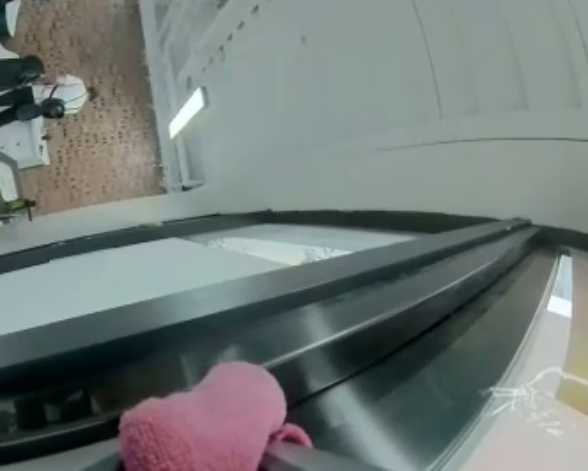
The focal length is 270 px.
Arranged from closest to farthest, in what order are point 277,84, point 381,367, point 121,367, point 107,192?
point 121,367 → point 381,367 → point 277,84 → point 107,192

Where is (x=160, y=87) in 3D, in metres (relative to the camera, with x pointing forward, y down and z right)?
(3.289, -2.127, -1.638)

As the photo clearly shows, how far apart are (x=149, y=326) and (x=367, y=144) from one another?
1590 mm

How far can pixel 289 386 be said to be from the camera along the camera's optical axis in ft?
0.47

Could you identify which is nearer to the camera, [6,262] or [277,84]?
[6,262]

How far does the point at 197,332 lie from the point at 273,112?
227.1cm

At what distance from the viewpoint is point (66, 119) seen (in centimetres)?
263.4

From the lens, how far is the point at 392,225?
137.3cm

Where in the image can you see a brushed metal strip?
[413, 370]

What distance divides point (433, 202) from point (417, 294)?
46.54 inches

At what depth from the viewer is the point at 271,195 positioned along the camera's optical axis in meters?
2.21

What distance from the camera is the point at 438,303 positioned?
0.815 ft

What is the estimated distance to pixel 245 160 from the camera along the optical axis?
257.6 cm

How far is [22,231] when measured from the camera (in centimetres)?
156.0

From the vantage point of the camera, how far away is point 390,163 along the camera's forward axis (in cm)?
144.3

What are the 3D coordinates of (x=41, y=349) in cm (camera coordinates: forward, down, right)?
(9.4, 5.9, -13.6)

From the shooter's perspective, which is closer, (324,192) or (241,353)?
(241,353)

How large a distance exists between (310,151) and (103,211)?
182.6 centimetres
